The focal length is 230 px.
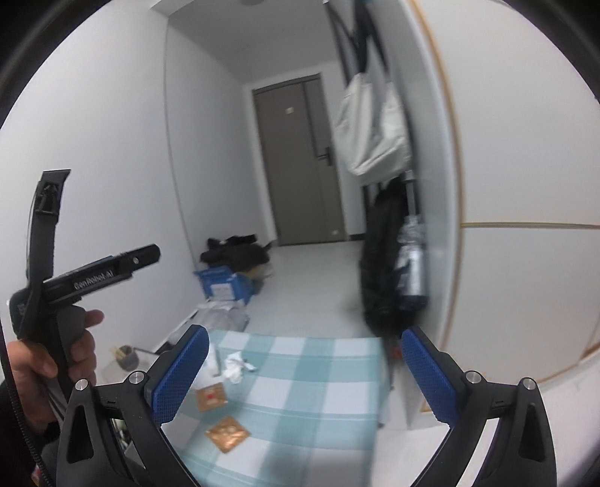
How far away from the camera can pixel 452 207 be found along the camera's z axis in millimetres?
333

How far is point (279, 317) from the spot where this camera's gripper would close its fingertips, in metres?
1.348

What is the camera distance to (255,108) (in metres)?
2.371

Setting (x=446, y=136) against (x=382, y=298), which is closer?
(x=446, y=136)

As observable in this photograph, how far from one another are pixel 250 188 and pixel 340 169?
1.031 m

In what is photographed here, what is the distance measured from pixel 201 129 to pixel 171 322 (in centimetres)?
151.2

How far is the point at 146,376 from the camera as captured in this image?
0.210 feet

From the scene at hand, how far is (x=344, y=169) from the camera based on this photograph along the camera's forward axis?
2443mm

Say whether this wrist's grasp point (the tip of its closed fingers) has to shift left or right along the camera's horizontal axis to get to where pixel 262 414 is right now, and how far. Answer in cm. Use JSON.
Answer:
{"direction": "left", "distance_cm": 7.8}

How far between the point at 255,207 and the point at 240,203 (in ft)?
1.164

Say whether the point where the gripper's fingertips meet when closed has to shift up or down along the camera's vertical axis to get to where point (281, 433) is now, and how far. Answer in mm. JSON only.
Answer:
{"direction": "down", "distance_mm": 256}

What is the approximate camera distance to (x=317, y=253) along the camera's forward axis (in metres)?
2.469

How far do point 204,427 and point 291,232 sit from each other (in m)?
2.630

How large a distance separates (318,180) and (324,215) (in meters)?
0.423

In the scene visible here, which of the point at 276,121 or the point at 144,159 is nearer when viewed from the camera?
the point at 144,159

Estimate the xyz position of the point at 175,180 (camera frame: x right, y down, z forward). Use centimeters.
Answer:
(-87.1, -53.8, 132.5)

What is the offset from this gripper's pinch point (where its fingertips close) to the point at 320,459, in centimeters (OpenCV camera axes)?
(2.2, 26.5, 12.4)

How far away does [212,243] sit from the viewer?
1.687 metres

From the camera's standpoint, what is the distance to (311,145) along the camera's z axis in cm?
242.9

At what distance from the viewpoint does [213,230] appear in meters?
1.761

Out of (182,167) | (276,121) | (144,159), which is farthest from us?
(276,121)

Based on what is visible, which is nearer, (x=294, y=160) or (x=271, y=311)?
(x=271, y=311)

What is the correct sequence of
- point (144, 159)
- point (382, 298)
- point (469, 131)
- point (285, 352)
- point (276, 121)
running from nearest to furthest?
point (469, 131), point (285, 352), point (382, 298), point (144, 159), point (276, 121)

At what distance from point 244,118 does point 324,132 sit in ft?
3.154

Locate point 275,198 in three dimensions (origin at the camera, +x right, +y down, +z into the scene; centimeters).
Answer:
(-35.4, -75.5, 275.6)

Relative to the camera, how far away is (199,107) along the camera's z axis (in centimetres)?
149.2

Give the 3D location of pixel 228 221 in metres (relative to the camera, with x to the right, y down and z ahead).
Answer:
(-0.686, -0.351, 2.003)
